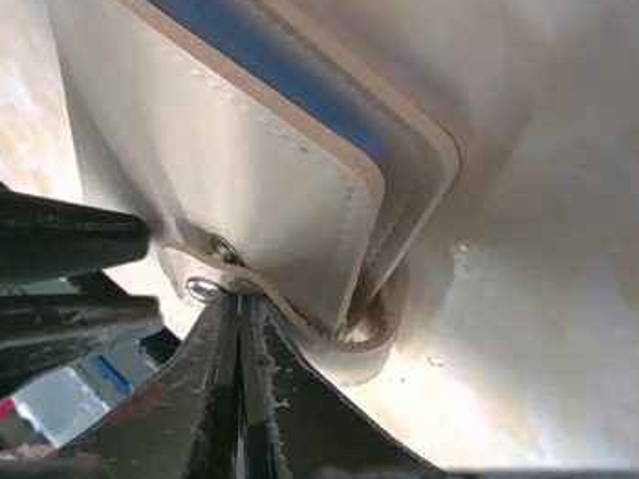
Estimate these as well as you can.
From where the picture was taken, the point at [346, 212] is about 11.0 cm away.
The camera is separated from the point at [205, 2] by 11.5 cm.
From the viewpoint of this photo, the point at [282, 350] is 11.3 cm away.
Of the point at [118, 247] and the point at [515, 196], nearest the camera position is the point at [515, 196].
